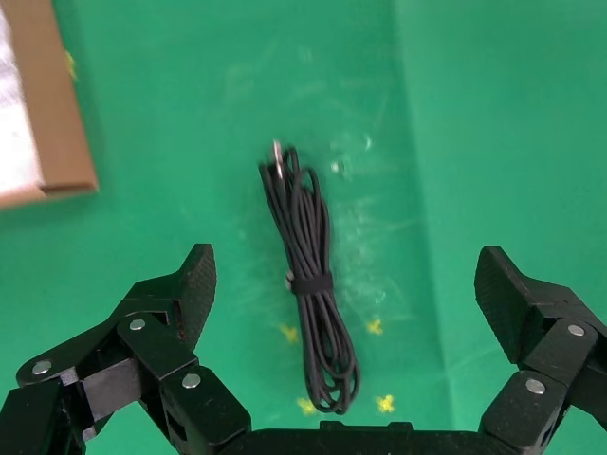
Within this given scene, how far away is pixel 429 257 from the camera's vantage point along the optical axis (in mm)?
278

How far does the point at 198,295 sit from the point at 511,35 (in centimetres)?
24.0

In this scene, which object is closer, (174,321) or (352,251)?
(174,321)

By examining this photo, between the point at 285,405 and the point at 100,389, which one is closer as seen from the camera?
the point at 100,389

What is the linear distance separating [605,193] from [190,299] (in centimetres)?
25.7

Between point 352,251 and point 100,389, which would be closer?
point 100,389

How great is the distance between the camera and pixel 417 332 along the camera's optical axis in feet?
0.942

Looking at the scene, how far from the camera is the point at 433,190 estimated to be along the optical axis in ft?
0.886

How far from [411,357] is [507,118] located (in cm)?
17.4

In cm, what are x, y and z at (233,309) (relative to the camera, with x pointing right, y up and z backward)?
(-5.2, -6.2, -31.4)

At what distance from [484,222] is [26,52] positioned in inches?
13.31

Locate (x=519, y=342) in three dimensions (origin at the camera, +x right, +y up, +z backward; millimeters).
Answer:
(65, -35, -120)

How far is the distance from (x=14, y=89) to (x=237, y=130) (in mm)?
168

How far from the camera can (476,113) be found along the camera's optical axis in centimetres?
25.7

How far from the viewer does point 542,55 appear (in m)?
0.243

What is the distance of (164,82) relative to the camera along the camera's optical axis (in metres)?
0.299

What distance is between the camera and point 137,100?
305 mm

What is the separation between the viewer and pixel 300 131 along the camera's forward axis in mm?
283

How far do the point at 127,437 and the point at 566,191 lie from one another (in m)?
0.386

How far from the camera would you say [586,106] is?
0.242 metres

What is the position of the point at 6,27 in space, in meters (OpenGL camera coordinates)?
(-0.208, 0.140, -0.299)
